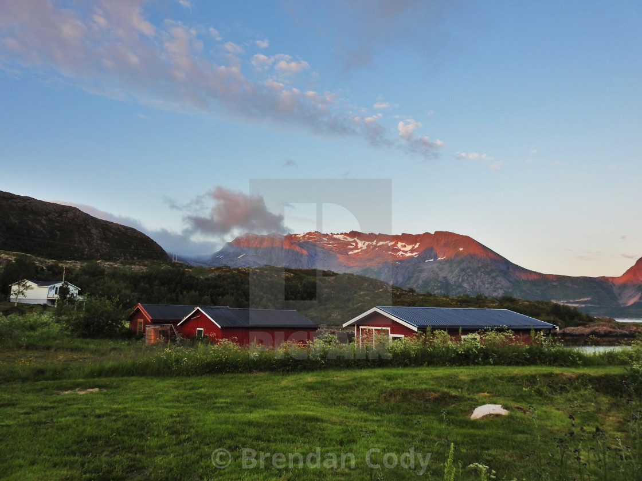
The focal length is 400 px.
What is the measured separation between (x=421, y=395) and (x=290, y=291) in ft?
131

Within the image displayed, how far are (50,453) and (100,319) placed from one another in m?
27.3

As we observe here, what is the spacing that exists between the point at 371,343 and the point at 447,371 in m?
5.62

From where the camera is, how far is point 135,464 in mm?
5594

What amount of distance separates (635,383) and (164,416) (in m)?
13.6

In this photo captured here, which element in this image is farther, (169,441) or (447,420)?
(447,420)

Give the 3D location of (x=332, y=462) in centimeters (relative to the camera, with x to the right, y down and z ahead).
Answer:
(17, 332, 591)

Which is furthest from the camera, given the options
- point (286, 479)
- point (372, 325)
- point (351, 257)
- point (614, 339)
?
point (614, 339)

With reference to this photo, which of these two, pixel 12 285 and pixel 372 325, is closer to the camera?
pixel 372 325

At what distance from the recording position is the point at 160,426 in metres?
7.24

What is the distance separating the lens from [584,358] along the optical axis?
17109 mm

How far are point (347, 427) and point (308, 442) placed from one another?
128cm

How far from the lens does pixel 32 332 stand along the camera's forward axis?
2666 cm

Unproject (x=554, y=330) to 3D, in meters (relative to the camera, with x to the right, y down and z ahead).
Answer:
(14.88, 5.73, 25.30)

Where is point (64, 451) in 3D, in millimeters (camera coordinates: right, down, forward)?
(-3830, 3154, 5914)

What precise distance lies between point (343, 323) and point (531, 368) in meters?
14.6

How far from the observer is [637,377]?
41.2 ft

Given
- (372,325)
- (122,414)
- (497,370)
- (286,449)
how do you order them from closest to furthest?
(286,449), (122,414), (497,370), (372,325)

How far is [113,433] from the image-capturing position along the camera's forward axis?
6.80m

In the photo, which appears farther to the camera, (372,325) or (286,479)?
(372,325)

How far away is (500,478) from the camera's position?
5.54m

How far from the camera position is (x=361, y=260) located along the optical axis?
2938 centimetres

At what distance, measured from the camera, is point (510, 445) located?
23.7 feet
